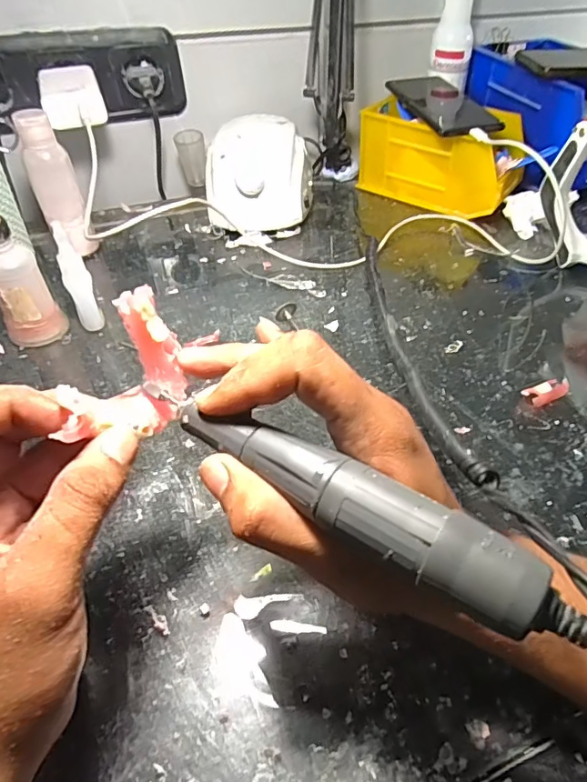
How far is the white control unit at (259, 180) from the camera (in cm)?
54.9
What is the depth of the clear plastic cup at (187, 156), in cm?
56.3
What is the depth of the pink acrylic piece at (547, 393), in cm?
38.2
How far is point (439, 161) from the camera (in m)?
0.545
